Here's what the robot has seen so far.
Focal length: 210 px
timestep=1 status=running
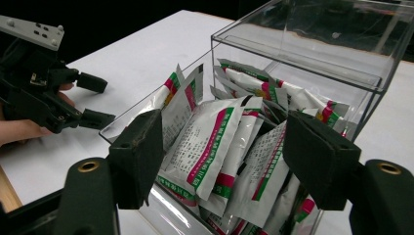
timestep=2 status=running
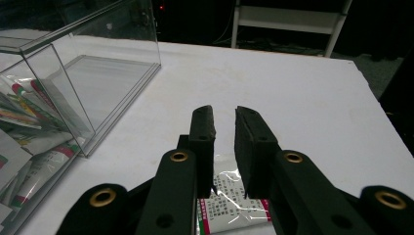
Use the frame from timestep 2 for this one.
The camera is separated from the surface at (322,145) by 9 inches.
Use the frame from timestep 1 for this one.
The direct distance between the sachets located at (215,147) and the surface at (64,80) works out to 11 inches.
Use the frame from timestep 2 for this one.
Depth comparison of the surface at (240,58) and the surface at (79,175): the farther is the surface at (240,58).
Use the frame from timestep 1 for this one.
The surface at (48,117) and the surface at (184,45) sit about 12 inches from each other.
